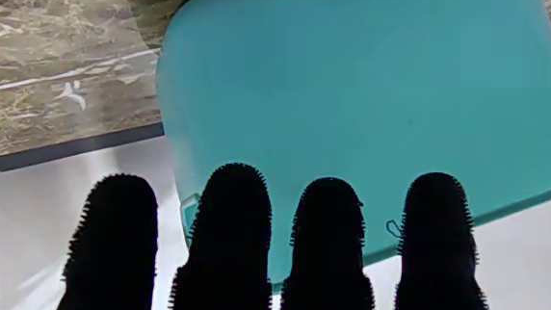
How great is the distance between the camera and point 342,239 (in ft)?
0.345

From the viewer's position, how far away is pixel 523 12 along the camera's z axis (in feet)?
0.983

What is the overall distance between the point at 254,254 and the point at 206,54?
0.166 meters

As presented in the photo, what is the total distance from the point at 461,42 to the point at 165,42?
15.6 cm

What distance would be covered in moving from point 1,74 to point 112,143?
270mm

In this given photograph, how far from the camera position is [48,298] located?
21.46 inches

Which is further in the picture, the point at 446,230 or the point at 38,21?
the point at 38,21

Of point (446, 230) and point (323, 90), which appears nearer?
point (446, 230)

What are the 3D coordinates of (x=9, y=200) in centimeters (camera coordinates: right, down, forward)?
(-26.3, 4.7, 54.7)

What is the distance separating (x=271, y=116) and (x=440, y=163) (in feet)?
0.284

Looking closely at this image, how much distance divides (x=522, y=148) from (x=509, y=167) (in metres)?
0.015

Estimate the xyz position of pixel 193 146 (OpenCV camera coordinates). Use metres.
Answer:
(-0.039, -0.004, 0.263)

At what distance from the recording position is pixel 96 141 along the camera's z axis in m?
0.547

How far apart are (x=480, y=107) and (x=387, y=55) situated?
0.057m

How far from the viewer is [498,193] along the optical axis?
25.8cm

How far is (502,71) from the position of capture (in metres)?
0.282

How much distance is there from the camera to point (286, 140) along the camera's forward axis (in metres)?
0.241

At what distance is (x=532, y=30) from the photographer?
0.299 metres

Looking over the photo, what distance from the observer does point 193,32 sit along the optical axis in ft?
0.852

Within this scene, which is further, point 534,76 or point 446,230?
point 534,76

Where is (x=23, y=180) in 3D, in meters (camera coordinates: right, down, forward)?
(-0.252, 0.027, 0.553)
